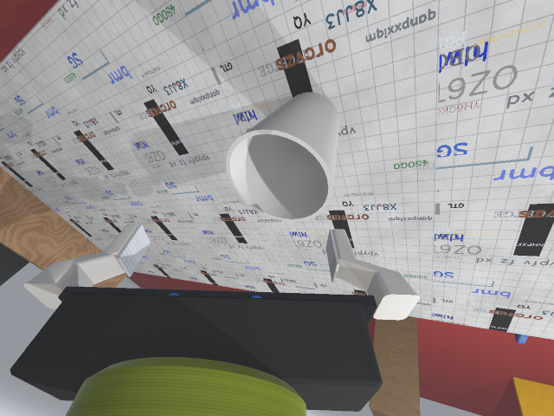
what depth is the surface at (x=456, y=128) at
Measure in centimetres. 19.2 centimetres.
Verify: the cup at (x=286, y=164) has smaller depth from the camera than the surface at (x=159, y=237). Yep.
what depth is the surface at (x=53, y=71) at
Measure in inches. 11.9 inches.
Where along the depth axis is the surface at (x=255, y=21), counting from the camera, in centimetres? 18.9 centimetres.
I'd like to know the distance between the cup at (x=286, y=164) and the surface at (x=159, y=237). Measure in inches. 16.5 inches.
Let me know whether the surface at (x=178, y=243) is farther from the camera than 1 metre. Nope.
